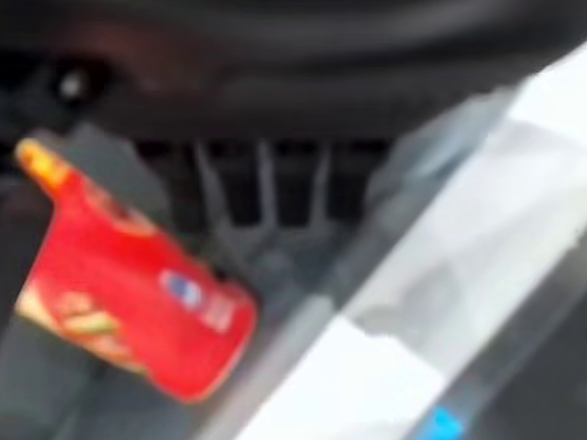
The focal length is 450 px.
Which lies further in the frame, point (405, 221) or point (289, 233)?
point (289, 233)

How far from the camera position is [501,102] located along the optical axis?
0.127 metres

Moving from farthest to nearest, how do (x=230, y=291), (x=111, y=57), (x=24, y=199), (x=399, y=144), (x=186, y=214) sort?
(x=230, y=291) → (x=399, y=144) → (x=186, y=214) → (x=24, y=199) → (x=111, y=57)

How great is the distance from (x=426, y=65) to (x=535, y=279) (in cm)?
8.6

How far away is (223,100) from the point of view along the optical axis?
6.1cm

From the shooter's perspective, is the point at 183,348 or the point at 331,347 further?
the point at 183,348

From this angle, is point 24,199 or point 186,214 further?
point 186,214

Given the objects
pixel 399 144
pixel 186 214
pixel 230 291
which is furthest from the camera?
pixel 230 291

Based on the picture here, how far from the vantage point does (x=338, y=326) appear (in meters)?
0.132

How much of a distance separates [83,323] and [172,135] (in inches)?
5.69

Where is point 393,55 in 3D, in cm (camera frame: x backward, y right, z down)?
(-5.2, 1.1, -1.9)

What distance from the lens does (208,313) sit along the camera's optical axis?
19.9cm

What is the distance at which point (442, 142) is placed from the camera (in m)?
0.143

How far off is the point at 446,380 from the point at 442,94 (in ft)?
0.288

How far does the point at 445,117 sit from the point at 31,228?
0.408 ft

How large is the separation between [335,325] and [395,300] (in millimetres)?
19

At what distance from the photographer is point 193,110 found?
6.3cm

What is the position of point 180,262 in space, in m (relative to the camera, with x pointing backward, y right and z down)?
(-0.202, -0.052, 0.020)

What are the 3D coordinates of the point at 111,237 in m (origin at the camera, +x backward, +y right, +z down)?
(-0.188, -0.077, 0.008)

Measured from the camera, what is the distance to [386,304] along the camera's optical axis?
0.127 m

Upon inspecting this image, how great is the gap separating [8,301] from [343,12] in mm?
84

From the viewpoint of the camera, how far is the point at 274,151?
0.310 feet

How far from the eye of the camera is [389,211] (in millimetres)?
146
